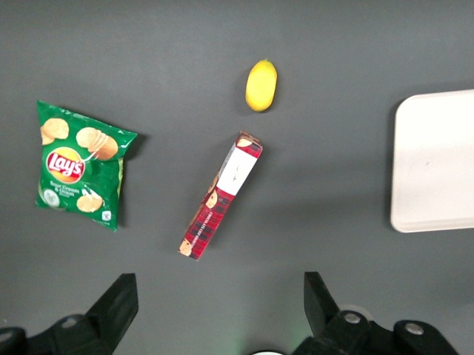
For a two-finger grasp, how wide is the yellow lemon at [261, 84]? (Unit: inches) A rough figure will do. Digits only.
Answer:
2
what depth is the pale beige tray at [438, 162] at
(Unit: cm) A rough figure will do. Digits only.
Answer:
55
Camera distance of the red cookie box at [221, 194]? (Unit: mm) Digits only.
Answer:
491
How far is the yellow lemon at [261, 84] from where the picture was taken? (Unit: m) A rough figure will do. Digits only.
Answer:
0.46
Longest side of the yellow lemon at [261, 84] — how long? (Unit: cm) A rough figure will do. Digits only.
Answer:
9
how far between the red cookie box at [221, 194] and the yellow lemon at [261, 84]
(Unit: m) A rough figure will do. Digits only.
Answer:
0.19
